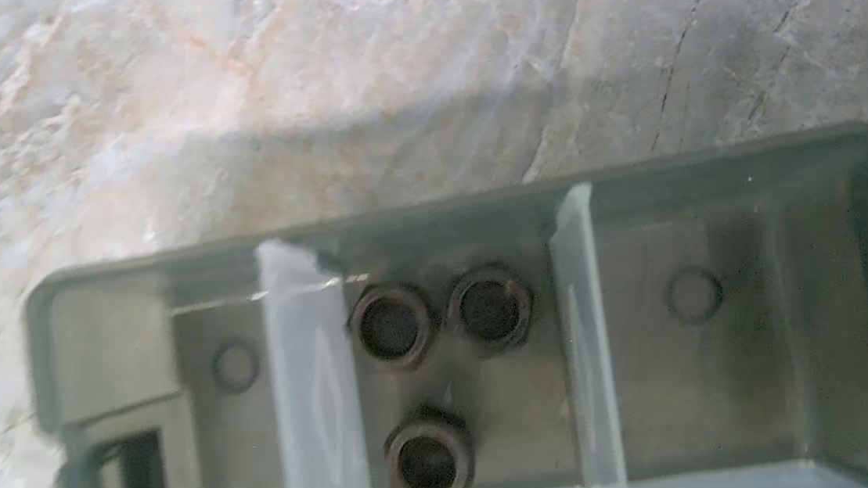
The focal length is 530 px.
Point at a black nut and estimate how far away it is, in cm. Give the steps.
Position in the image: (489, 297)
Opposite edges: (458, 280), (525, 337)
Span in the image = sqrt((525 - 458)**2 + (337 - 280)**2) = 88 px
Real span ~ 2.3 cm
Depth = focal length * real span / span in the image = 530 * 2.3 / 88 = 13.9 cm
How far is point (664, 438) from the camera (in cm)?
15.1
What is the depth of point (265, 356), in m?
0.166
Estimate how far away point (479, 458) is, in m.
0.156
